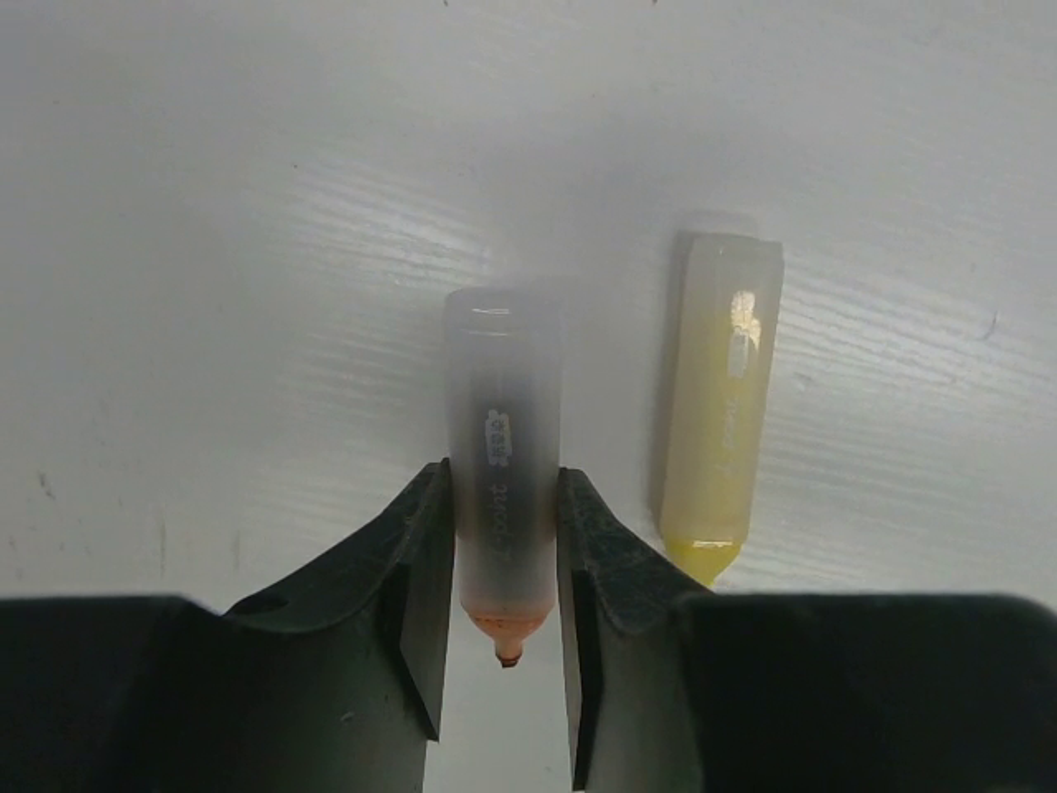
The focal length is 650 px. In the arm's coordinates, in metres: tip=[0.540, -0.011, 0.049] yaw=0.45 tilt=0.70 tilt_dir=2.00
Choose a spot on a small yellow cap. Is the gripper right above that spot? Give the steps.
Small yellow cap: at (702, 560)
Going straight down, the gripper lands at: (507, 476)
Gap right in the image ≈ 0.052 m
Gap up in the image ≈ -0.030 m
Image right, in the arm's axes = (cos(yaw), sin(yaw)) = (cos(0.45), sin(0.45)) = (0.900, 0.435)
Image up, in the arm's axes = (-sin(yaw), cos(yaw)) = (-0.435, 0.900)
Move = gap right × image right + gap up × image up = 0.052 × (0.900, 0.435) + (-0.030) × (-0.435, 0.900) = (0.060, -0.004) m
Target = tip + move = (0.540, -0.011) + (0.060, -0.004) = (0.600, -0.015) m
Length of the move = √(0.060² + (-0.004)²) = 0.060 m
Lined up (within 0.02 m)? 0.060 ≥ 0.02, so no
